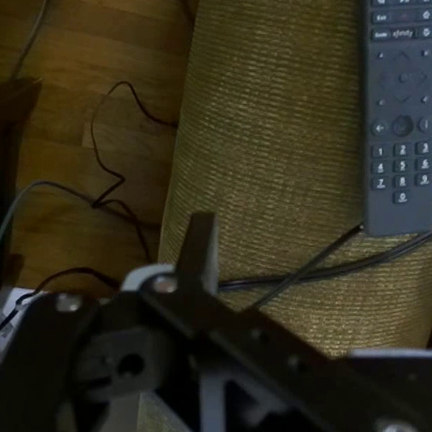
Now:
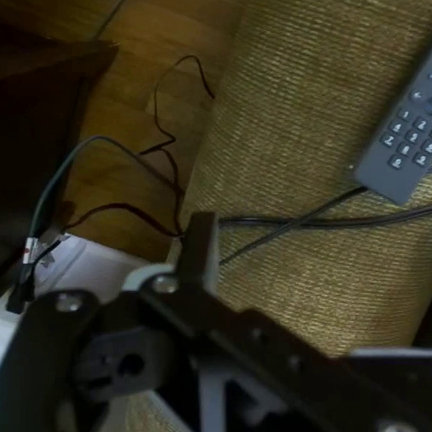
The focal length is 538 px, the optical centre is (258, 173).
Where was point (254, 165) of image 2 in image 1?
[237, 221]
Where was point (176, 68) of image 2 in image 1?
[108, 94]
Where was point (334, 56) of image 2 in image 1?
[309, 92]
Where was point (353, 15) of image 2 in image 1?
[323, 45]
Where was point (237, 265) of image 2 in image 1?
hidden
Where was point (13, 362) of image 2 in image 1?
on the gripper
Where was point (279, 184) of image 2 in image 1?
[269, 238]
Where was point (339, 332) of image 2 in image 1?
hidden
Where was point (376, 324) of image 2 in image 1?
hidden
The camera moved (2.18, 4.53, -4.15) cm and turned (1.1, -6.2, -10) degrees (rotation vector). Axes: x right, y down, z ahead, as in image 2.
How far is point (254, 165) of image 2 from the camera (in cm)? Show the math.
Same point in image 1: (237, 221)
Lens distortion: small
Corrected for the turn = (237, 221) rotated by (-1.1, 6.2, 10) degrees = (286, 232)
Disparity in y = 232 - 165 = 67 px
Pixels from centre = 232 - 173 = 59 px
Depth = (focal length × move down - pixels from centre × move ahead) / disparity = (538 × 4.53 - 59 × (-4.15)) / 67 = (2437.14 - (-244.85)) / 67 = 2681.99 / 67 = 40.0 cm
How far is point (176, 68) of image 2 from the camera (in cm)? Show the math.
Same point in image 1: (108, 94)
Lens distortion: small
Corrected for the turn = (108, 94) rotated by (-1.1, 6.2, 10) degrees = (184, 87)
Disparity in y = 87 - 68 = 19 px
Pixels from centre = 87 - 173 = -86 px
Depth = (focal length × move down - pixels from centre × move ahead) / disparity = (538 × 4.53 - (-86) × (-4.15)) / 19 = (2437.14 - 356.9) / 19 = 2080.24 / 19 = 109.5 cm
